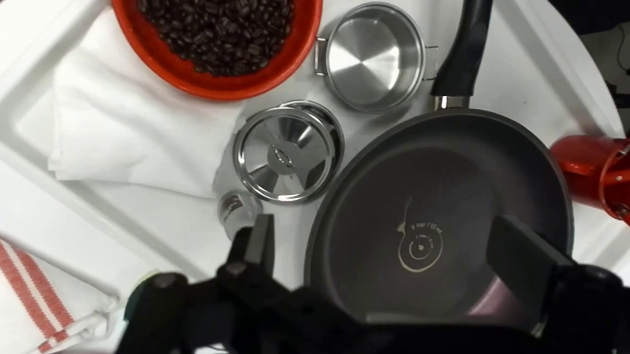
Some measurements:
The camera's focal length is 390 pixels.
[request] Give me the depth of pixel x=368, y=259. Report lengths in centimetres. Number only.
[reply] 44.6
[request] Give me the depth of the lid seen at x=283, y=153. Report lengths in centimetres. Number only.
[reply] 38.9
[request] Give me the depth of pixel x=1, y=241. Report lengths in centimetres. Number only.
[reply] 33.1
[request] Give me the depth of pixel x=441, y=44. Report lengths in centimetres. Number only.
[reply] 42.3
